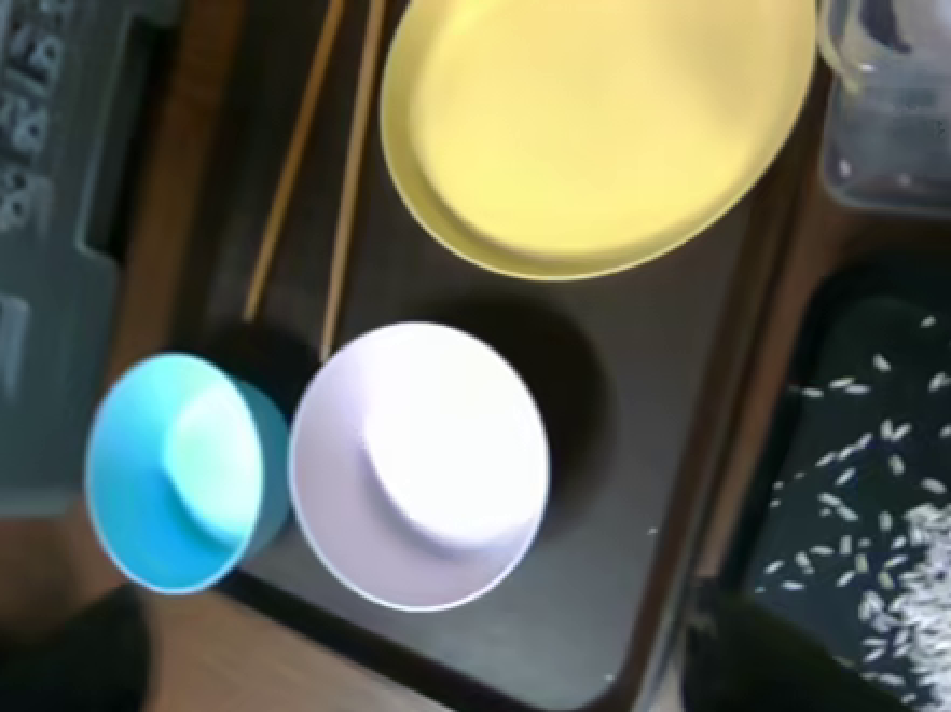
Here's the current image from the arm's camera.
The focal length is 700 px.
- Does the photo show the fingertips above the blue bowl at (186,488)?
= no
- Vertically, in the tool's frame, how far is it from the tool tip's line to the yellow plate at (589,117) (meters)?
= 0.050 up
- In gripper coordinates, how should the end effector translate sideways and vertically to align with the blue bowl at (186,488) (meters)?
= 0.127 to the left, 0.151 down
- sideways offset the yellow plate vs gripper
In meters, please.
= 0.082 to the right
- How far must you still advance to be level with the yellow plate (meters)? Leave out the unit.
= 0.263
